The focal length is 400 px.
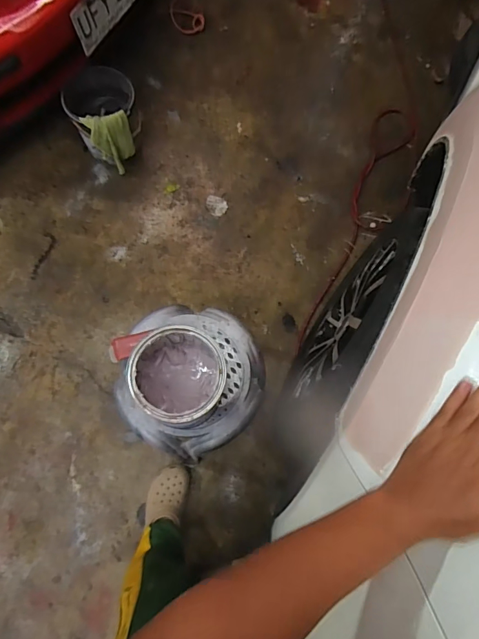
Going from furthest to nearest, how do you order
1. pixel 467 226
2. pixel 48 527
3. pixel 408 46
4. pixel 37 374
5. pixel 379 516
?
pixel 408 46 > pixel 37 374 > pixel 48 527 > pixel 467 226 > pixel 379 516

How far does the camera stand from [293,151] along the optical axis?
1609 millimetres

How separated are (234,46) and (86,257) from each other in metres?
1.117

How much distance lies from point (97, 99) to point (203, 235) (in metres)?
0.580

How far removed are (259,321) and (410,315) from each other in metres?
0.913

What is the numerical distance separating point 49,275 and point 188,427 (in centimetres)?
84.7

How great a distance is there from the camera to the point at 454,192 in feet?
1.788

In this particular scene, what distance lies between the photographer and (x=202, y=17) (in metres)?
1.734

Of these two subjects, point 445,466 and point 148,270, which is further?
point 148,270

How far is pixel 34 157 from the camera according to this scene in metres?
1.494

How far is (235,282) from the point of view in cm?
142.3

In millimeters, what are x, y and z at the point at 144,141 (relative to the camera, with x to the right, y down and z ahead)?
(-362, -676, 1538)

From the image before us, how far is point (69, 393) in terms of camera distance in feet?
4.245

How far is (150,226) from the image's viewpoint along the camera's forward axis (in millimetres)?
1471

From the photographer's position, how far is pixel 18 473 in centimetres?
121.7

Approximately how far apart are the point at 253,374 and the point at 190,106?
4.034 ft

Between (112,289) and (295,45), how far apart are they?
132.9 centimetres

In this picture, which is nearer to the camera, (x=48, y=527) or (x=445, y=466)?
(x=445, y=466)

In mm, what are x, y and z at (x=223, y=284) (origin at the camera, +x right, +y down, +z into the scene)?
(-56, -124, 1422)

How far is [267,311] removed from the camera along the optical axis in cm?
140.3

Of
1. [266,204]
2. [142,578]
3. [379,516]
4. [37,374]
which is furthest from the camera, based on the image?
[266,204]

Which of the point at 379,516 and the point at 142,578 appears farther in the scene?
the point at 142,578

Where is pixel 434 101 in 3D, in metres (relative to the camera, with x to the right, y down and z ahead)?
(0.828, -0.927, 1.722)
